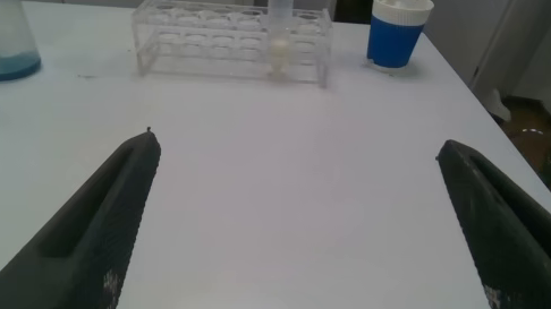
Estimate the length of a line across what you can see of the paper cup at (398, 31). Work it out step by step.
Physical size ≈ 6.2 cm
Endpoints: (370, 28), (419, 34)
Size in the image = √((419 − 370)² + (34 − 28)²) = 49 px
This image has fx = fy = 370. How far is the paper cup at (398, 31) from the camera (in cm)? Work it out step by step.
Distance from the camera = focal length × physical size ÷ size in the image = 370 × 6.2 ÷ 49 = 46.8 cm
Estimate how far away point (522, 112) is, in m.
1.784
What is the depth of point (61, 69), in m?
0.467
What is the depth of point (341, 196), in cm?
32.1
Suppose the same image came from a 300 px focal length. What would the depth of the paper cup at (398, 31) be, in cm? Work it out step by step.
Distance from the camera = focal length × physical size ÷ size in the image = 300 × 6.2 ÷ 49 = 38.0 cm
